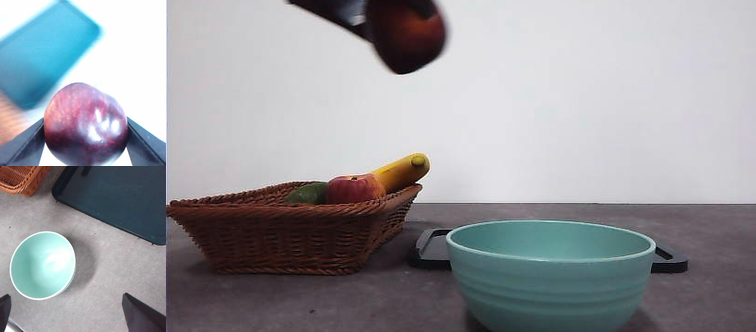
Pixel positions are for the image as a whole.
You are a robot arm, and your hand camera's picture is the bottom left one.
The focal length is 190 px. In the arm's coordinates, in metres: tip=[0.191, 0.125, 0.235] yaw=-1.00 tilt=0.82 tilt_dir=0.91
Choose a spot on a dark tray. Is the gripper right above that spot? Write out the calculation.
Dark tray: at (126, 195)
Where the gripper would land: (109, 319)
Gap right in the image ≈ 0.052 m
Gap up in the image ≈ 0.227 m
Image right, in the arm's axes = (cos(yaw), sin(yaw)) = (cos(-1.00), sin(-1.00)) = (0.540, -0.841)
Image up, in the arm's axes = (-sin(yaw), cos(yaw)) = (0.841, 0.540)
Move = gap right * image right + gap up * image up = 0.052 * (0.540, -0.841) + 0.227 * (0.841, 0.540) = (0.219, 0.079) m
New position = tip + move = (0.191, 0.125) + (0.219, 0.079) = (0.410, 0.204) m
Distance to move = sqrt(0.219^2 + 0.079^2) = 0.233 m
Lined up (within 0.02 m)? 0.233 >= 0.02, so no
